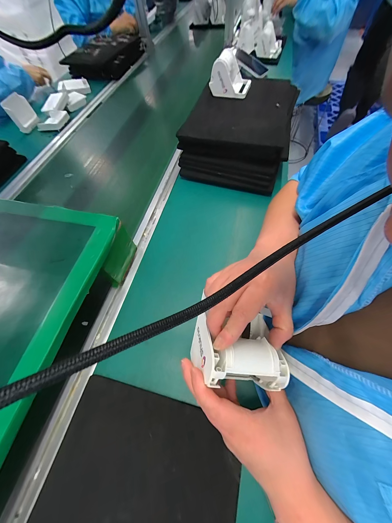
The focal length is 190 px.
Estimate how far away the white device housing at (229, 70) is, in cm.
52.5
